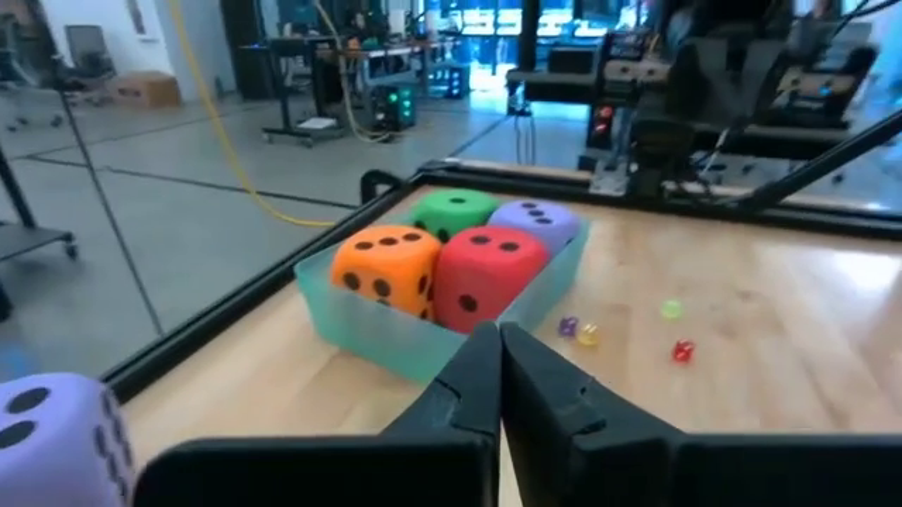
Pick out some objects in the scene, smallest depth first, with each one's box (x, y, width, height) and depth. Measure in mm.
- purple foam die: [0, 373, 134, 134], 219 mm
- teal plastic bin: [295, 221, 293, 162], 335 mm
- small red die: [672, 339, 23, 23], 382 mm
- small purple die: [558, 317, 21, 21], 413 mm
- small purple die: [489, 200, 90, 56], 428 mm
- small green die: [412, 189, 88, 53], 460 mm
- office chair: [59, 25, 57, 82], 5489 mm
- cardboard box: [109, 70, 73, 38], 5543 mm

